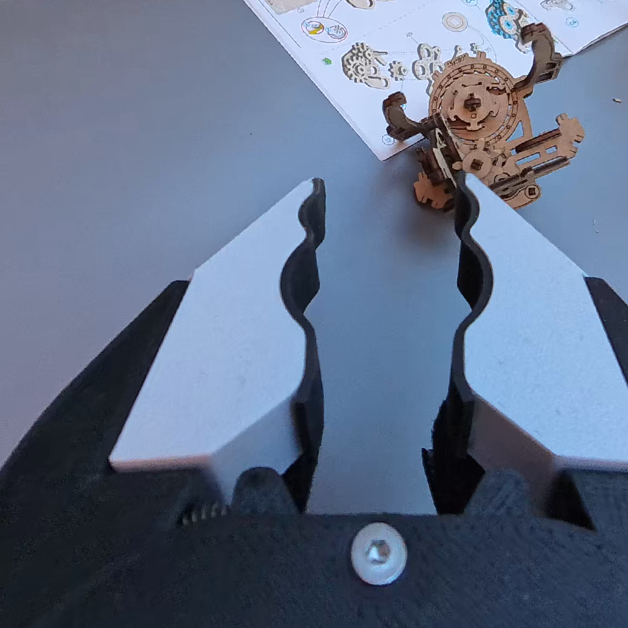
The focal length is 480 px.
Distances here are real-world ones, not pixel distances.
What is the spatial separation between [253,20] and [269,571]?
258mm

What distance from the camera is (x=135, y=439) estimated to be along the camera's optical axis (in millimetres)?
75

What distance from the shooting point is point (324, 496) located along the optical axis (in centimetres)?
17.5

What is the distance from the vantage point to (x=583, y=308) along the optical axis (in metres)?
0.080

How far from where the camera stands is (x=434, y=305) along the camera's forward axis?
0.642 ft

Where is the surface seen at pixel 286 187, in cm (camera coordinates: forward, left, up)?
(20.8, 1.1, 5.9)

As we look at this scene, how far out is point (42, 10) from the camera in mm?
230

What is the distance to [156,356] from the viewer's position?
0.086 meters

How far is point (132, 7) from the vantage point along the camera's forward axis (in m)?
0.234

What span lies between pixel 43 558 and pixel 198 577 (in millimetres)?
20

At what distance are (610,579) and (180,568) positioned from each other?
0.044m

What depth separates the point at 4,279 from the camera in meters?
0.192

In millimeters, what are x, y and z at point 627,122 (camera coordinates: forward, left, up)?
(230, -179, 110)

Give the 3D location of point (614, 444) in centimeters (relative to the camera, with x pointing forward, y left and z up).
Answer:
(6.3, -4.1, -1.7)

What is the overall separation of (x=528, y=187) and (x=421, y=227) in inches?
1.97

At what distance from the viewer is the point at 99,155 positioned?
20.8cm

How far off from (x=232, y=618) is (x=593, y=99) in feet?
0.953
